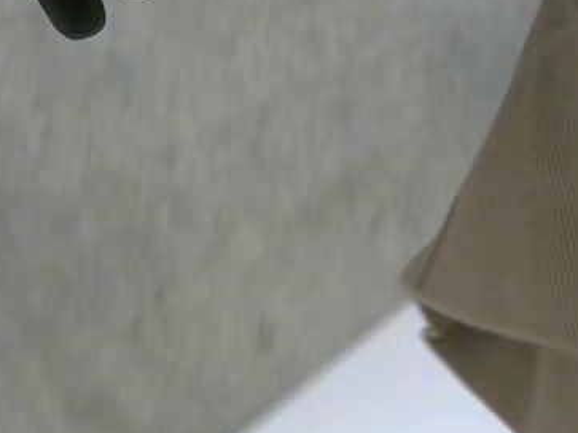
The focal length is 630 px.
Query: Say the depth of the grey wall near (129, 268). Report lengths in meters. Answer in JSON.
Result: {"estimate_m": 0.624}
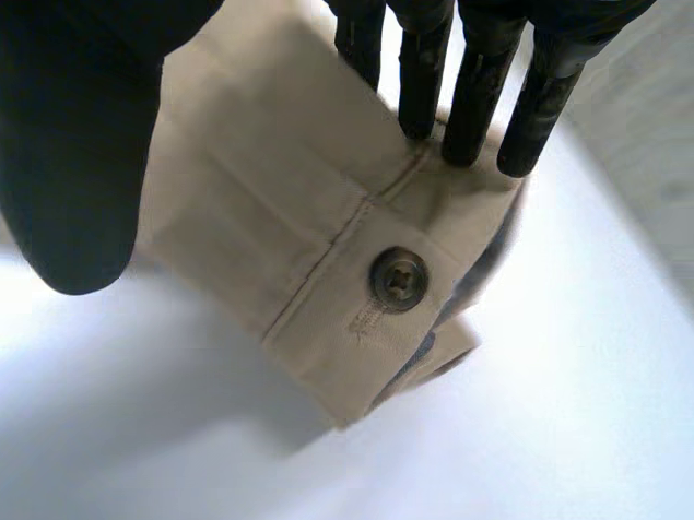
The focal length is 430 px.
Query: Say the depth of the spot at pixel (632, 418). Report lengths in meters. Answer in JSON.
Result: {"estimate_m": 0.377}
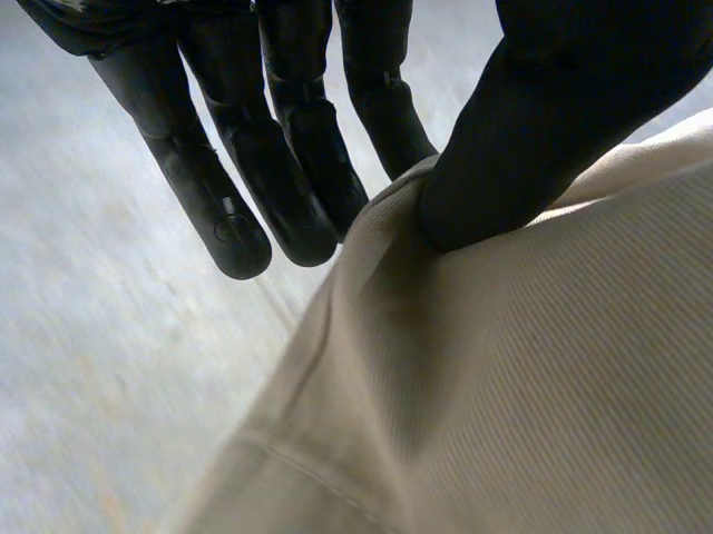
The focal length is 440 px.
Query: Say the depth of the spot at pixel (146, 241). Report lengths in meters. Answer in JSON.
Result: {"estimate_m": 0.750}
